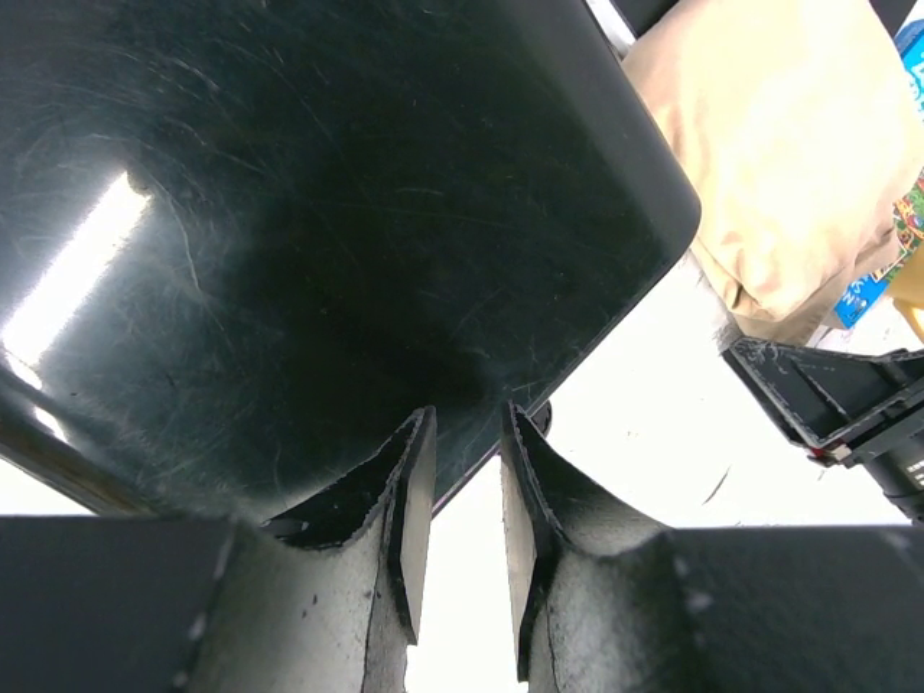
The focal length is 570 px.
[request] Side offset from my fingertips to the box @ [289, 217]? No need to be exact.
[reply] Around 0.04 m to the left.
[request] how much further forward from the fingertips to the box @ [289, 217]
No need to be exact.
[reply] 0.02 m from the fingertips.
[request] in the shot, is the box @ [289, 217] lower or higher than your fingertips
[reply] The box @ [289, 217] is higher in the shot.
